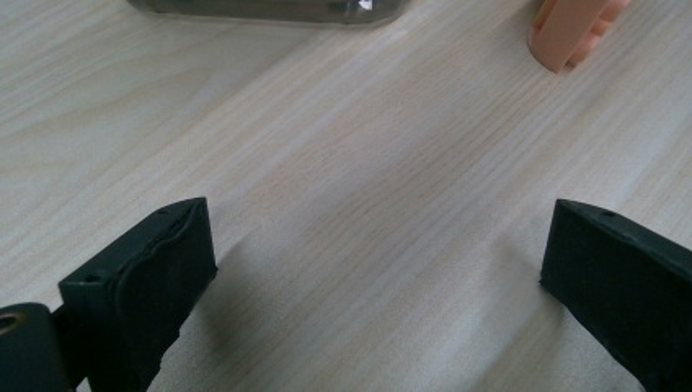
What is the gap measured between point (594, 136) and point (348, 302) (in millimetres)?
101

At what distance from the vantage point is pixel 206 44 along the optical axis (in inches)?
5.48

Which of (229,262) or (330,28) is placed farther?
(330,28)

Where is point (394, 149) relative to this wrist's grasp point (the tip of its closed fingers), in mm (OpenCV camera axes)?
(6, -23, 4)

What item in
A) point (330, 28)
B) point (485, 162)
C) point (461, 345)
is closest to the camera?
point (461, 345)

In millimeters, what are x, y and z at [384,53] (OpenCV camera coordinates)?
(15, -55, 137)

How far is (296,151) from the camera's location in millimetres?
118

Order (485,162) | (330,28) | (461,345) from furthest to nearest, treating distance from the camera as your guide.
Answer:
(330,28) → (485,162) → (461,345)

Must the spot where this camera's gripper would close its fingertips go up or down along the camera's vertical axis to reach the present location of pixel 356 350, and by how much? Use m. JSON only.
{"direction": "down", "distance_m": 0.033}

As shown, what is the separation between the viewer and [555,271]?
0.301ft

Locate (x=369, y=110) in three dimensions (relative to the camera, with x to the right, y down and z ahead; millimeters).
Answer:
(8, -30, 125)

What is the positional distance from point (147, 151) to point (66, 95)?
43 millimetres

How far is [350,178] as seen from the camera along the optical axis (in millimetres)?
113

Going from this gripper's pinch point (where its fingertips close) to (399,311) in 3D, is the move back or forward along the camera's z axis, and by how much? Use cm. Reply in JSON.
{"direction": "back", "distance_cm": 1.8}

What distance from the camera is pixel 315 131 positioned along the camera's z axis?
12.1 centimetres

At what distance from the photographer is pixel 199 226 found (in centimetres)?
8.0

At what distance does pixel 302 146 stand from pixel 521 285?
79mm

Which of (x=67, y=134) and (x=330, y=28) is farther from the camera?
(x=330, y=28)

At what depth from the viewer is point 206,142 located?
119 millimetres

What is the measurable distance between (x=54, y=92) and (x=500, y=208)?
0.16 metres

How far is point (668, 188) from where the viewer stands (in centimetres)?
11.2

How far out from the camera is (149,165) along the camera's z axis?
11.6 centimetres

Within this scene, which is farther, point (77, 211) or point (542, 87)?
point (542, 87)

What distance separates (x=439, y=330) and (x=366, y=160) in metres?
0.06

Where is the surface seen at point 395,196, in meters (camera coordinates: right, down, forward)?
(0.015, 0.000, 0.111)

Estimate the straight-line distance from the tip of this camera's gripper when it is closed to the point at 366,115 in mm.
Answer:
37

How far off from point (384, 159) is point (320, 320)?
0.05 meters
